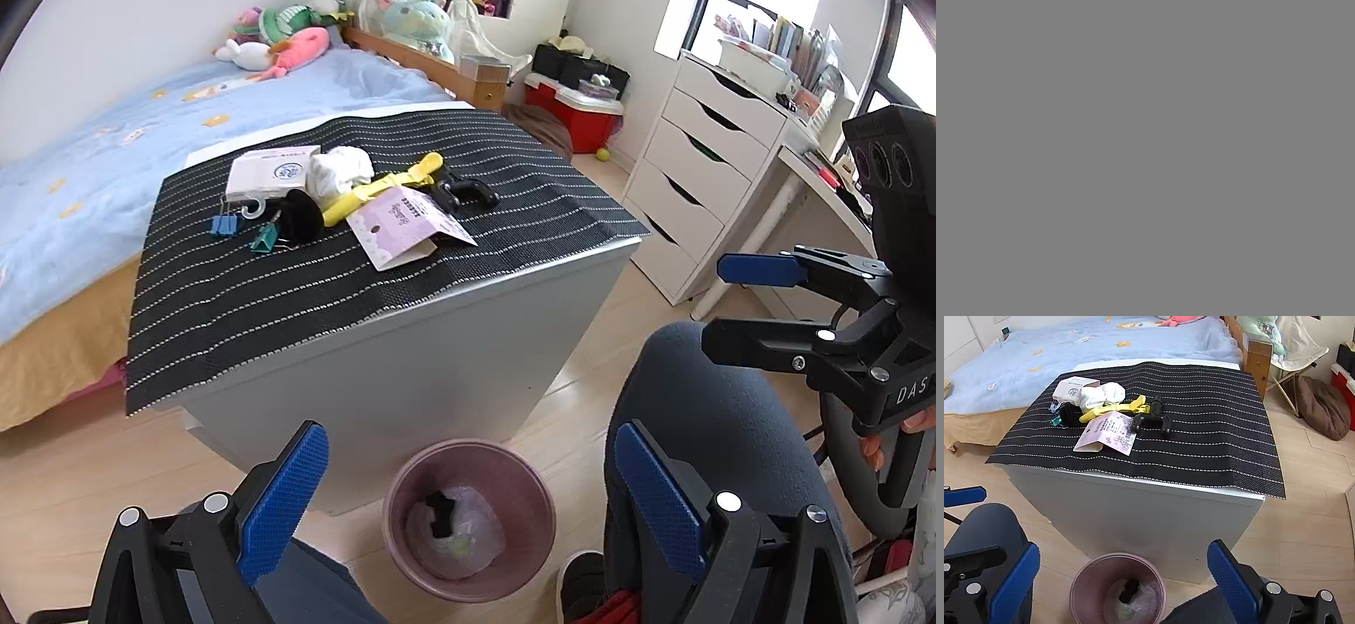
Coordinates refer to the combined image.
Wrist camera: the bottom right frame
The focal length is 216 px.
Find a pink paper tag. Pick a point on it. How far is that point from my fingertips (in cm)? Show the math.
Where the fingertips would meet: at (1123, 544), depth ≈ 12.9 cm
Pink paper tag: at (1109, 432), depth ≈ 25.5 cm
Forward = object depth − fingertip depth = 25.5 − 12.9 = 12.6 cm
Right of the fingertips ≈ -1.6 cm
Down from the fingertips ≈ -10.0 cm
Total distance = √(forward² + right² + down²) = √(12.6² + (-1.6)² + (-10.0)²) = 16.2 cm
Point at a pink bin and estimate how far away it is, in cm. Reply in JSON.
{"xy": [1117, 603], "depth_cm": 55.1}
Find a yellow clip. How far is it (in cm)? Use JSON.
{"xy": [1118, 408], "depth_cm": 28.4}
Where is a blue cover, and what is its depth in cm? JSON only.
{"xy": [1087, 345], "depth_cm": 82.1}
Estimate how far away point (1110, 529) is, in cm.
38.8
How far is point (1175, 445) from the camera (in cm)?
24.8
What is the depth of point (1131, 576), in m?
0.570
